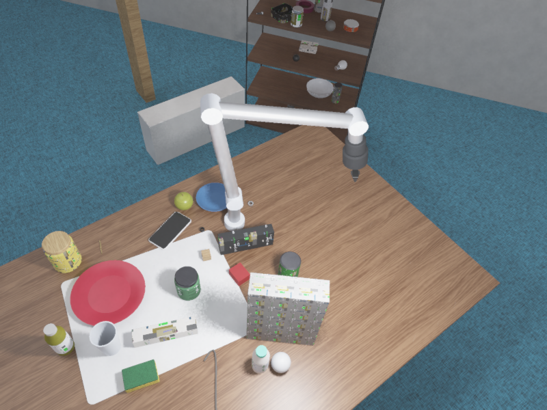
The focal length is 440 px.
Measured in 3D, the distance from the jar at pixel (187, 283) to the ball at pixel (280, 362) is 0.4 metres.
Measured in 3D, the distance from pixel (219, 190) to the box at pixel (245, 239) is 0.3 metres.
Measured in 3D, the distance from pixel (188, 323) to pixel (134, 376) is 0.2 metres.
Measured in 3D, the distance from pixel (264, 337) to pixel (109, 277) is 0.5 metres.
Measured in 3D, the distance from pixel (241, 314) to pixel (496, 294) is 1.7 metres.
The camera depth at the jar at pixel (187, 283) is 1.3 metres.
Looking through the camera, the ball at pixel (280, 362) is about 1.2 metres away.
